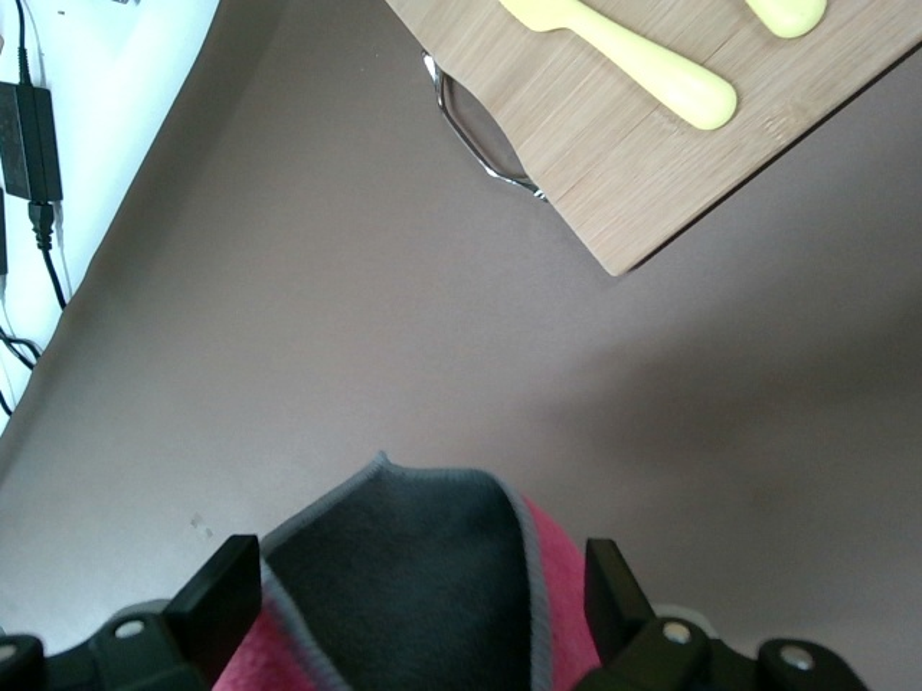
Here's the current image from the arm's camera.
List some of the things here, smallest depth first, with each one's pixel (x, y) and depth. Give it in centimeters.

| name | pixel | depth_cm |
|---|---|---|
| light green utensil | [692, 91] | 25.9 |
| wooden cutting board | [623, 170] | 29.0 |
| black power adapter | [28, 137] | 52.8 |

